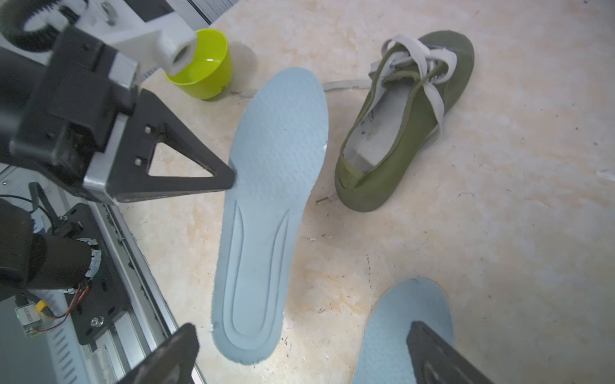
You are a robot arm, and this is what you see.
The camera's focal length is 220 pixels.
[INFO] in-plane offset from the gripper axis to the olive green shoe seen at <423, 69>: 113 mm right, 101 mm up
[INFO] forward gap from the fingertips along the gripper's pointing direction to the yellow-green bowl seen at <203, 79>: 303 mm
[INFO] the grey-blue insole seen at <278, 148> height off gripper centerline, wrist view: 47 mm up
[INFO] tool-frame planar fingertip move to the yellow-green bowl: 154 mm left, 96 mm up
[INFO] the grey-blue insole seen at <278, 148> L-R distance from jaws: 21 mm left
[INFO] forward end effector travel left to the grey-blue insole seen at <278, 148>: 102 mm
